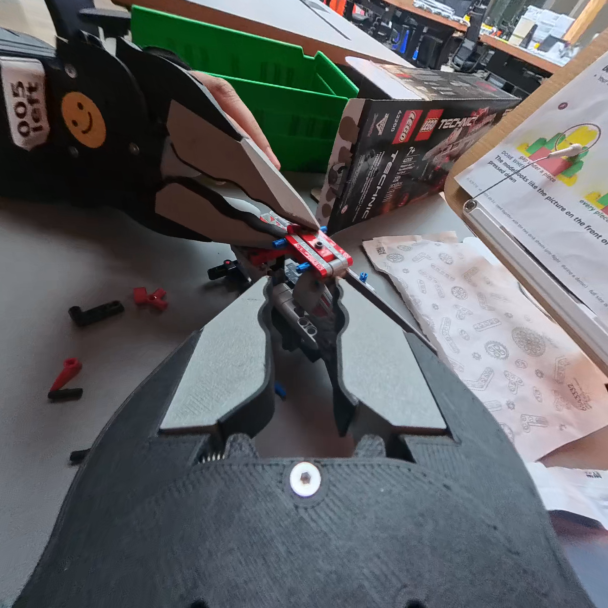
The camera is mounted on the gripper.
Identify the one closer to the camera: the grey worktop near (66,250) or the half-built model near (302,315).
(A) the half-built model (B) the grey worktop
A
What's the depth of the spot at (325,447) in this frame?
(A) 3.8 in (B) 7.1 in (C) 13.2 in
B
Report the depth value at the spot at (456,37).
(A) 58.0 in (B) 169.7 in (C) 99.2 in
C
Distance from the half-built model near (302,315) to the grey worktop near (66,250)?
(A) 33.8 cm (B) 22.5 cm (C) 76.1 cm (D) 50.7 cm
B
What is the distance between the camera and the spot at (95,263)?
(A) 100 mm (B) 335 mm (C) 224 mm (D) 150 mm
C
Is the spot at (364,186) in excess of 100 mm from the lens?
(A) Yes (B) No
A
